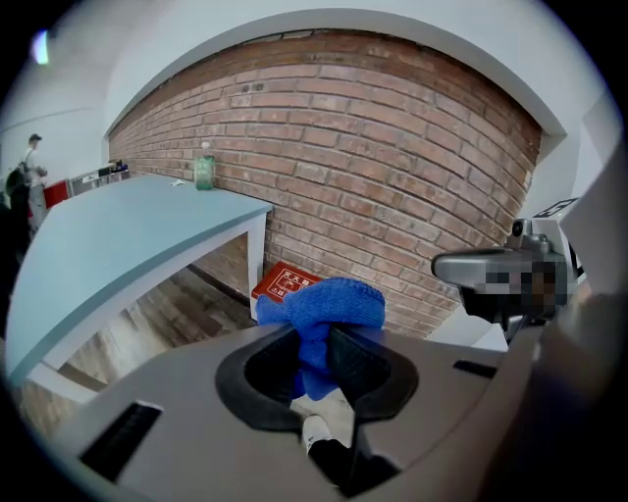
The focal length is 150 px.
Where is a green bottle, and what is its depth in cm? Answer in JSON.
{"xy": [205, 169], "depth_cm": 48.4}
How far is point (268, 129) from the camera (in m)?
0.44
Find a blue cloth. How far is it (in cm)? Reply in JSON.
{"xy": [325, 313], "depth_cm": 8.5}
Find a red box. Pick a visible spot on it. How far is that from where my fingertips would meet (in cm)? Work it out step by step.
Where the fingertips would meet: at (324, 317), depth ≈ 11.0 cm
Red box: at (286, 283), depth ≈ 52.9 cm
Forward = object depth - fingertip depth = 52.9 - 11.0 = 41.9 cm
Right of the fingertips ≈ -11.2 cm
Down from the fingertips ≈ 7.2 cm
Straight-line distance = sqrt(forward^2 + right^2 + down^2) = sqrt(41.9^2 + (-11.2)^2 + 7.2^2) = 44.0 cm
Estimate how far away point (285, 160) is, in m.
0.48
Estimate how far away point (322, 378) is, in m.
0.09
